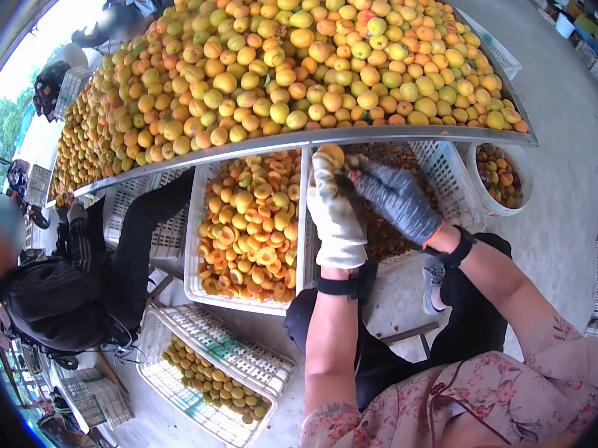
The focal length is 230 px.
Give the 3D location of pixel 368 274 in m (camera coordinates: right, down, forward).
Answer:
(0.102, 0.075, 0.324)

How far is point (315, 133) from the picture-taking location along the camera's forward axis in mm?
389

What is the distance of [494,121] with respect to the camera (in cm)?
30.3

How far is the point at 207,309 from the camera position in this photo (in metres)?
0.847

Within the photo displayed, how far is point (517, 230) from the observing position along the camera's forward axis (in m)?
0.588

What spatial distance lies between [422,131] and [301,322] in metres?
0.388

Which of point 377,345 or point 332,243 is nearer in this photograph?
point 332,243

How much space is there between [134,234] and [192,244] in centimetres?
18.0

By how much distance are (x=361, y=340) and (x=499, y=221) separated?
0.739m

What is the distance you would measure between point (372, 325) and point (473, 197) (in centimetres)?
52.5

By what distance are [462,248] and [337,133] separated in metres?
0.277

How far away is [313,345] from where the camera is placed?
29.4cm

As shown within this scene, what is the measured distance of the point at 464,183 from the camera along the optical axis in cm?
48.8

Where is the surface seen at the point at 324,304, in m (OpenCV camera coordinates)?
(0.033, 0.107, 0.292)

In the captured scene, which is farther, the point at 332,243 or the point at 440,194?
the point at 440,194

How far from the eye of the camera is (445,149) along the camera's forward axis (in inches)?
20.17

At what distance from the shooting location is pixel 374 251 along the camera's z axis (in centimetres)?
70.5

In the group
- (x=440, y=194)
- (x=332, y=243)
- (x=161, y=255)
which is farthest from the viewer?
(x=161, y=255)

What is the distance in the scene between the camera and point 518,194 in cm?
44.6

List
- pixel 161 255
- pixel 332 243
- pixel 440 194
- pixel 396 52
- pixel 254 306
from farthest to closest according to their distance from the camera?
pixel 161 255
pixel 440 194
pixel 254 306
pixel 396 52
pixel 332 243

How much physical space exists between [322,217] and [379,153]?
62.0 cm

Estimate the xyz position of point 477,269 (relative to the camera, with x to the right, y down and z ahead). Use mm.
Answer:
(240, 66, 236)

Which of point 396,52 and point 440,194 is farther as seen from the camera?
point 440,194
